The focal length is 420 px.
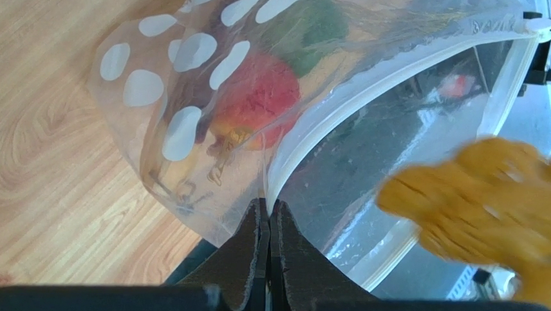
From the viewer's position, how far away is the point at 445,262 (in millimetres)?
725

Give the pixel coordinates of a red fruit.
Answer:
(261, 97)

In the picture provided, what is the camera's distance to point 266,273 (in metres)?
0.091

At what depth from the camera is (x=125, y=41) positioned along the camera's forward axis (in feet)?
0.980

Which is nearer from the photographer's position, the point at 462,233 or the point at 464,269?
the point at 462,233

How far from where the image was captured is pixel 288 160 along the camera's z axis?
0.428ft

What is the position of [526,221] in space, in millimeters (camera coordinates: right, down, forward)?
(91, 24, 150)

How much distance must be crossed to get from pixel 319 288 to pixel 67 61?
0.292 m

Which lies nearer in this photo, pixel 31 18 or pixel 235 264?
pixel 235 264

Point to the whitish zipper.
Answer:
[387,81]

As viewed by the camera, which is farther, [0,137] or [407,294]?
[407,294]

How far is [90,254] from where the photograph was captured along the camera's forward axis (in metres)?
0.346

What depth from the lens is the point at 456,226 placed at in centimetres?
16.2

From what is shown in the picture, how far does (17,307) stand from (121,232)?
34.9cm

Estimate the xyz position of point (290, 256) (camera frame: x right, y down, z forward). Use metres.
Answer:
(0.003, 0.022, 0.093)

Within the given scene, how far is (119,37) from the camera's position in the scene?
0.308 m

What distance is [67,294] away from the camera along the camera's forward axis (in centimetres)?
3.3

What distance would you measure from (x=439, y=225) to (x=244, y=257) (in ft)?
0.341

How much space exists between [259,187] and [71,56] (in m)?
0.234
